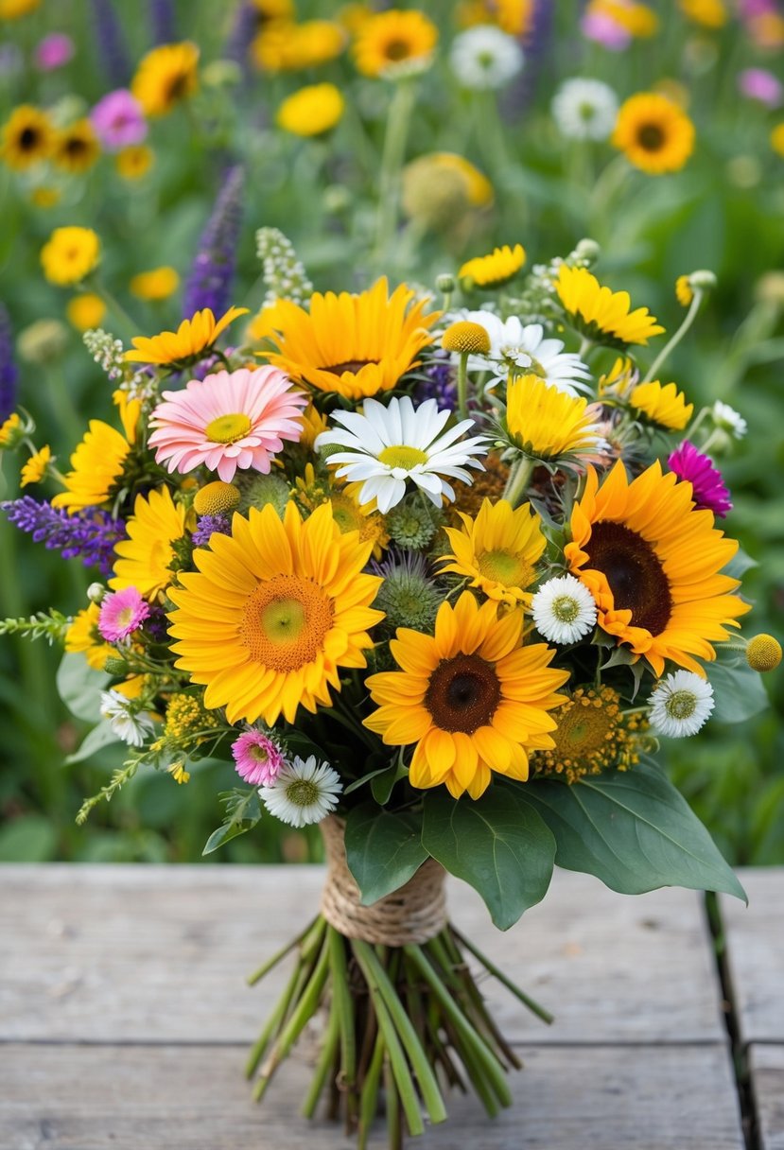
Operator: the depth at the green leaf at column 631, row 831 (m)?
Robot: 0.992 metres.
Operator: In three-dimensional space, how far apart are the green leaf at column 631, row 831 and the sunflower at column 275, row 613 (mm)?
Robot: 223 millimetres.
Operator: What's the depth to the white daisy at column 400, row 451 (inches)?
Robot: 36.1 inches.
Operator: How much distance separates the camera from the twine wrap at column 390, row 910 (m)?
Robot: 1.075 metres.
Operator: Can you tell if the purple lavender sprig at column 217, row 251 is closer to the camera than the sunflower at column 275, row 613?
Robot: No.
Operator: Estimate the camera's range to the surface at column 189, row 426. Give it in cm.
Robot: 92.8 centimetres.
